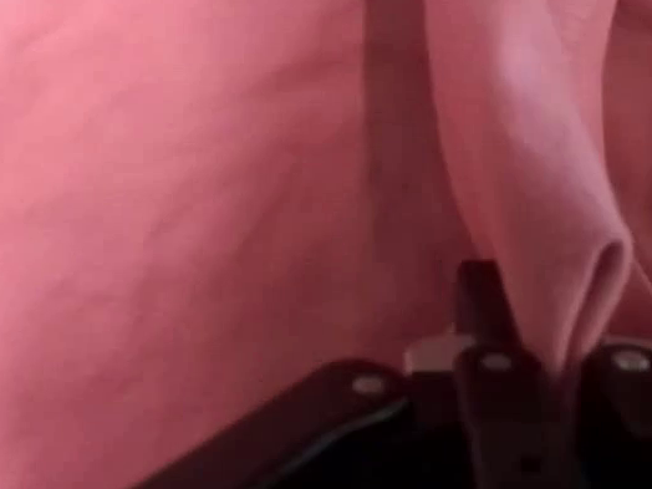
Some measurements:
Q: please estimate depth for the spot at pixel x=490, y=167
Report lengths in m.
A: Close to 0.15 metres.
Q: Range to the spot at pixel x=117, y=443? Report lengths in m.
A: It's 0.20 metres away.
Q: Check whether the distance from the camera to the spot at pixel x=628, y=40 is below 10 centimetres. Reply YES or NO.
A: NO
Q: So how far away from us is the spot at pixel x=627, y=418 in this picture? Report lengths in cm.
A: Looks like 12 centimetres.
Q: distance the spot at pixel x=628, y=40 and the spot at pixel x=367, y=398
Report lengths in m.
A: Estimated: 0.12 metres.
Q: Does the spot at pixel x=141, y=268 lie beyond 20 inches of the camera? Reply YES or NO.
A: NO
